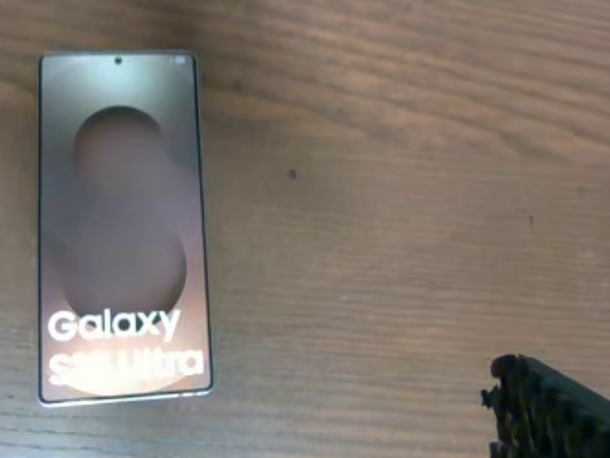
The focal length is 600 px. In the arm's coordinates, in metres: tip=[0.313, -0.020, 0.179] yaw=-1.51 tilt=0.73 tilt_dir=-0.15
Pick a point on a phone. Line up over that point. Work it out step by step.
Phone: pixel (124, 333)
Spot straight below the gripper: (147, 353)
Error right in the image: about -0.010 m
Error up in the image: about 0.009 m
Image right, in the arm's axes = (cos(yaw), sin(yaw)) = (cos(-1.51), sin(-1.51)) = (0.061, -0.998)
Image up, in the arm's axes = (-sin(yaw), cos(yaw)) = (0.998, 0.061)
Move = error right * image right + error up * image up = -0.010 * (0.061, -0.998) + 0.009 * (0.998, 0.061) = (0.008, 0.011) m
New position = tip + move = (0.313, -0.020) + (0.008, 0.011) = (0.321, -0.009) m
Distance to move = sqrt(0.008^2 + 0.011^2) = 0.014 m
Lined up before the move (within 0.02 m)? 0.014 < 0.02, so yes
